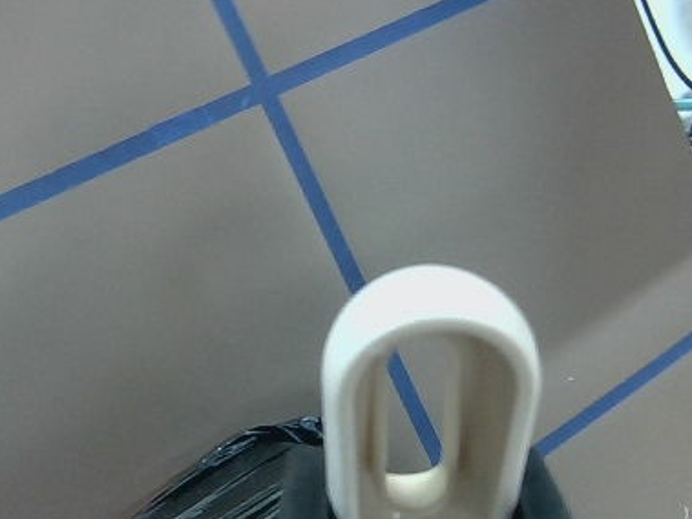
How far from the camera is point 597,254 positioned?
0.517 meters

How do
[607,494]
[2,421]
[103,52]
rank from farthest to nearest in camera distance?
[607,494] → [103,52] → [2,421]

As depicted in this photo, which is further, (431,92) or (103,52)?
(431,92)

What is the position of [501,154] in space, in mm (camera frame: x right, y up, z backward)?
(90, 61, -495)

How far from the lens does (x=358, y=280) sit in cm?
45.3

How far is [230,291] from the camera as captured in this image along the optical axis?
0.423 metres

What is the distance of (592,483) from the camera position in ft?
1.650

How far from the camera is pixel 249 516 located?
0.372 m

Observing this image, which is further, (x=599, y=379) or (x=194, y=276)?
(x=599, y=379)

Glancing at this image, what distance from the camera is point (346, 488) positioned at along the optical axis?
13.3 cm

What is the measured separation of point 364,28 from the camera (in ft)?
1.530

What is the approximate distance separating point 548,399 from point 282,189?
20.2 centimetres

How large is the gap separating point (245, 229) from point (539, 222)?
0.181 meters

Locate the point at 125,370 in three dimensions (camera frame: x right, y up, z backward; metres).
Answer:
(-0.105, -0.052, -0.399)

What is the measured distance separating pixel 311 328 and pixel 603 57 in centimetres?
25.6

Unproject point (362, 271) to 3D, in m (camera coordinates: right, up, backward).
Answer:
(0.009, -0.007, -0.454)

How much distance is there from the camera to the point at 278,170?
439 mm

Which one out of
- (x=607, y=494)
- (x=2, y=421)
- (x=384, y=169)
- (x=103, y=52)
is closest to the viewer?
(x=2, y=421)

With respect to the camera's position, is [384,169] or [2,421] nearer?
[2,421]

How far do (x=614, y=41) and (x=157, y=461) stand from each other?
0.372 meters

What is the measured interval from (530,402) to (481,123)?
38.1 cm

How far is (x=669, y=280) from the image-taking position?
1.766ft

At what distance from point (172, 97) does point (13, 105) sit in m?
0.074
